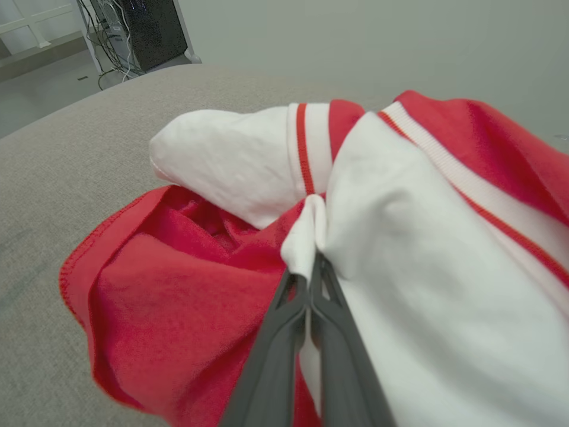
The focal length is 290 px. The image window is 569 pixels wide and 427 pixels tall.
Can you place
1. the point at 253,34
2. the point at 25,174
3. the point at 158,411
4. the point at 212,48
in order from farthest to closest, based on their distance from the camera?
the point at 212,48 > the point at 253,34 > the point at 25,174 > the point at 158,411

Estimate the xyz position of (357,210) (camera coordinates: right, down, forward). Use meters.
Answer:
(0.020, -0.001, 0.081)

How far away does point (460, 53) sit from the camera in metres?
0.49

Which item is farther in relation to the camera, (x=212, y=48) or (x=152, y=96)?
(x=212, y=48)

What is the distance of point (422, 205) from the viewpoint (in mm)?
73

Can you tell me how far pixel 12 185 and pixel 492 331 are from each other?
37.3cm

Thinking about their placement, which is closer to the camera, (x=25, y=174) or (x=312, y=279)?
(x=312, y=279)

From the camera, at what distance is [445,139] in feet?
0.31

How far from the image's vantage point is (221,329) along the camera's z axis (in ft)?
0.31

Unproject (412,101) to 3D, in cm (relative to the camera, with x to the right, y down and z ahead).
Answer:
(4.7, -4.1, 10.7)

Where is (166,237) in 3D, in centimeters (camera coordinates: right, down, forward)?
(-5.9, 1.2, 15.1)

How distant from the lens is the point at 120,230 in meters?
0.13

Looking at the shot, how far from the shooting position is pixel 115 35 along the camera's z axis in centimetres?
159.0

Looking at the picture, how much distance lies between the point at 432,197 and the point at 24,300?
23.0 cm

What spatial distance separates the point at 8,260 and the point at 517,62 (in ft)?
2.16

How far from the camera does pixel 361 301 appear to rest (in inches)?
3.16

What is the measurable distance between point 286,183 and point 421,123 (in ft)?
0.17

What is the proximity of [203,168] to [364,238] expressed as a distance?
0.08m

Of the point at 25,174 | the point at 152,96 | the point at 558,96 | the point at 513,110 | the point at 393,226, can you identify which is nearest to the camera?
the point at 393,226

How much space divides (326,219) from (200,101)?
30.9cm

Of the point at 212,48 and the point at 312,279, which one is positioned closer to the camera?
the point at 312,279

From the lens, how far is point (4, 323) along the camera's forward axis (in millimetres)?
172

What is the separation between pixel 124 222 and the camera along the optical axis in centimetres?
13.8
